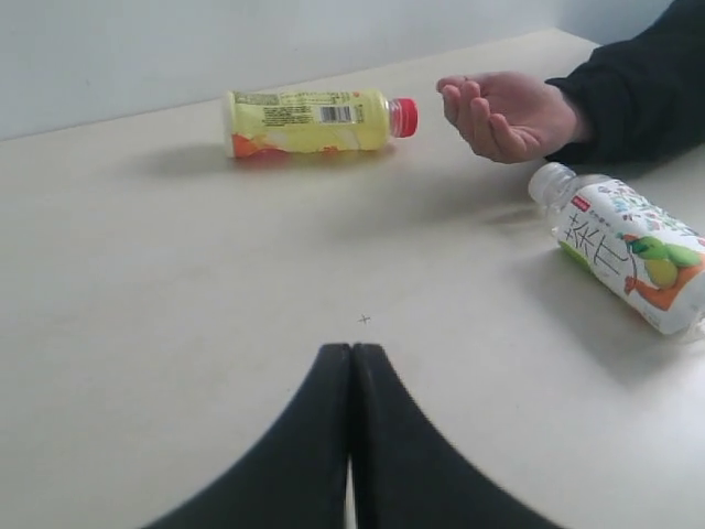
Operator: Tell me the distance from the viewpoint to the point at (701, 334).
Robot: roughly 40.4 cm
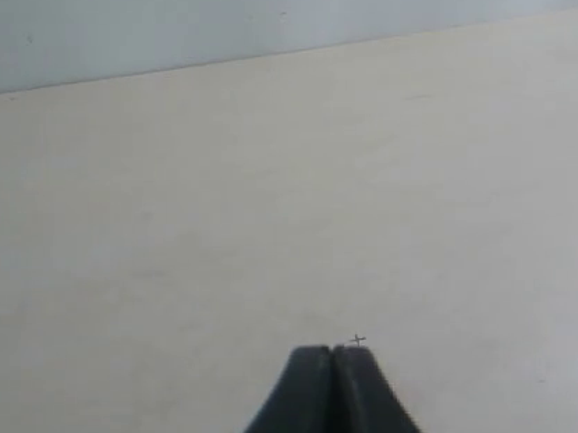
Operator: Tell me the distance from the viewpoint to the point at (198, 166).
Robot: roughly 53.9 cm
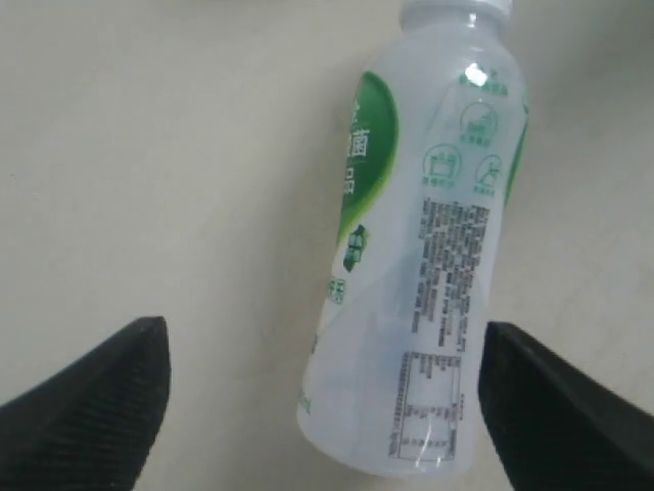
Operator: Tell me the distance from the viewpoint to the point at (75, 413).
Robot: roughly 7.8 cm
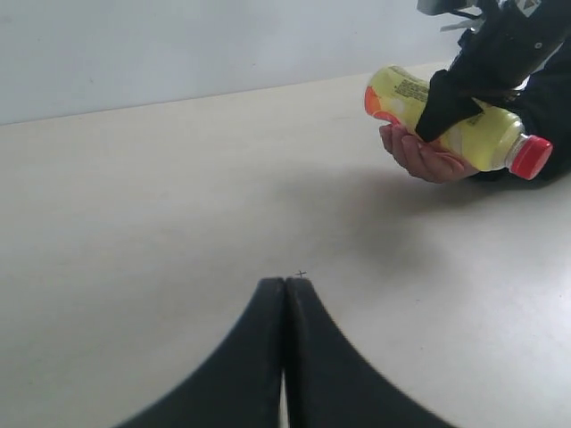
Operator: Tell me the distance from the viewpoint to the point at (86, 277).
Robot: roughly 36.9 cm
